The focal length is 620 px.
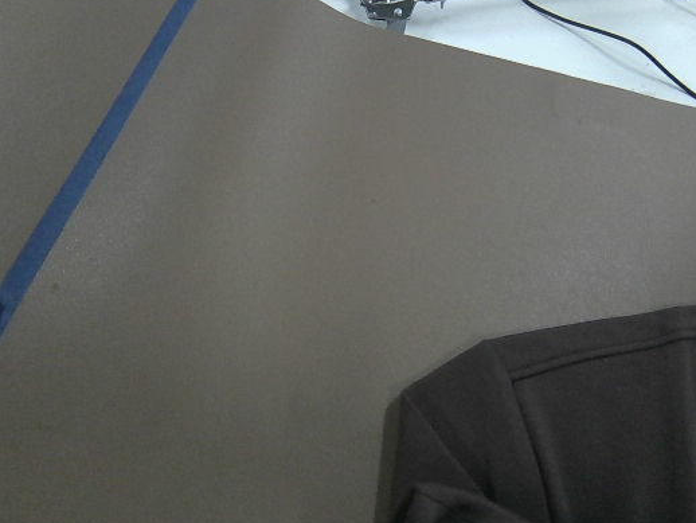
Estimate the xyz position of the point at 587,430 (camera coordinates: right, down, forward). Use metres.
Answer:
(0.089, 0.063, 0.231)

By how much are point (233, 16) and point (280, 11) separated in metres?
0.025

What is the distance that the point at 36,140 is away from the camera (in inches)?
10.61

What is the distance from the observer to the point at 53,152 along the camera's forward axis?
0.267 metres

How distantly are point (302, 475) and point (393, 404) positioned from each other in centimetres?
4.0

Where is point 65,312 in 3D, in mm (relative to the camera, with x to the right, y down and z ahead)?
(-103, 18, 231)

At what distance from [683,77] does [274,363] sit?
45.8 cm

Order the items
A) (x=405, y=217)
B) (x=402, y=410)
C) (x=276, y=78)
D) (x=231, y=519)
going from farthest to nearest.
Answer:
(x=276, y=78)
(x=405, y=217)
(x=402, y=410)
(x=231, y=519)

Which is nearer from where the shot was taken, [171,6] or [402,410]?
[402,410]

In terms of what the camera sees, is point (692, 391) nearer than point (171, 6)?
Yes

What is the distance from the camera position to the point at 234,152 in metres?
0.279

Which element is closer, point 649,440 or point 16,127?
point 649,440

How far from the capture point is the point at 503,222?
27.7 cm

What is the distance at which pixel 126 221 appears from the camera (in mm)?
254

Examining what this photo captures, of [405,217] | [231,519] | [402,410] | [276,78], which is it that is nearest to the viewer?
[231,519]

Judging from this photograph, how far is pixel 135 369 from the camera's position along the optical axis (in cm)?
22.3

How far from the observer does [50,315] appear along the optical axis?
0.754 feet

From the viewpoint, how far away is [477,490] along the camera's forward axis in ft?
0.704

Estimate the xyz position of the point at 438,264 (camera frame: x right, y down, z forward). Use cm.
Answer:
(3.8, 0.1, 26.2)

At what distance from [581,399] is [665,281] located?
0.246ft

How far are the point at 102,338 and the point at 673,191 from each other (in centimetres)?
26.4

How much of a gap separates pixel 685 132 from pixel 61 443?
0.321 m

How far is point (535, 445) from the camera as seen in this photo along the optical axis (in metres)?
0.226
